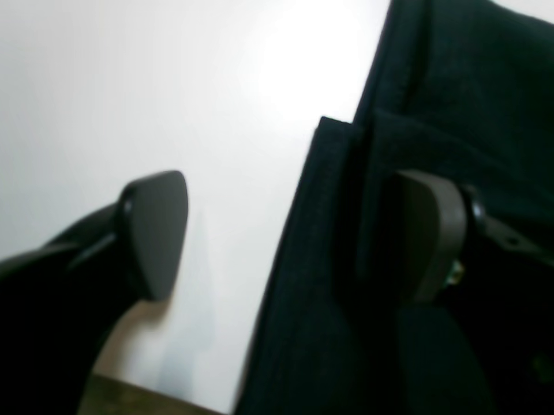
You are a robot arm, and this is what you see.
Which is nearest the camera out of the surface at [22, 52] and the surface at [334, 187]? Answer: the surface at [334, 187]
What is the distance between the camera and the surface at [194, 345]? A rough figure will do. Write numbers in words. Answer: fourteen centimetres
Range to the surface at [302, 150]? A rough figure will do. Write numbers in words. Answer: fourteen centimetres
